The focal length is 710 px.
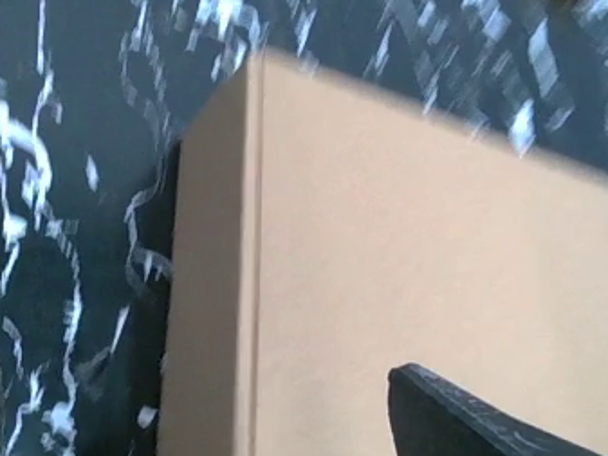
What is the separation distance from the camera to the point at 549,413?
26.1 centimetres

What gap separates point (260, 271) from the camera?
8.47 inches

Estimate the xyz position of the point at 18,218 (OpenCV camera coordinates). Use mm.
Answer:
(-102, -4, 241)

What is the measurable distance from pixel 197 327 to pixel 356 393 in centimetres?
5.6

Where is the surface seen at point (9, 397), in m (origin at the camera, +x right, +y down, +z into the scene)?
(-0.096, 0.055, 0.217)

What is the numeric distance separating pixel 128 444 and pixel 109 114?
0.426ft

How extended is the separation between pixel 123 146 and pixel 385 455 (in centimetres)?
15.3

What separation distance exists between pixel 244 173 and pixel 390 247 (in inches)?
2.29

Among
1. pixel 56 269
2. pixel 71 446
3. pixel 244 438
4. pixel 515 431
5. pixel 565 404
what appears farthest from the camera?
pixel 565 404

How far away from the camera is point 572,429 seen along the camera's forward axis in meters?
0.264

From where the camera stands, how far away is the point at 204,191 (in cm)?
25.1

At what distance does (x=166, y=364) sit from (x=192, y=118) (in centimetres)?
11.1

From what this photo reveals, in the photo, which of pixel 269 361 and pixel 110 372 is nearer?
pixel 269 361

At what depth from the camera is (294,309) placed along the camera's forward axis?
0.713ft

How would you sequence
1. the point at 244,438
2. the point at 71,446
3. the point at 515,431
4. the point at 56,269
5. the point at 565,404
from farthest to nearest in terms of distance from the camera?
1. the point at 565,404
2. the point at 56,269
3. the point at 71,446
4. the point at 244,438
5. the point at 515,431

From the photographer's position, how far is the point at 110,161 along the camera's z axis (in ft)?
0.889

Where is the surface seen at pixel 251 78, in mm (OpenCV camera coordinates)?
(-18, -51, 244)

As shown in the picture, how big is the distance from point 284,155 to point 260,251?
37 mm

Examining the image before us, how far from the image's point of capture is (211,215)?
0.242 metres

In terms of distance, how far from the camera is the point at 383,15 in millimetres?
397

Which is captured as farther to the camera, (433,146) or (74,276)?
(433,146)

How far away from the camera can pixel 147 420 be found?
24.0 cm

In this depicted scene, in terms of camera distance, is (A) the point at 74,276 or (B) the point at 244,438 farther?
(A) the point at 74,276
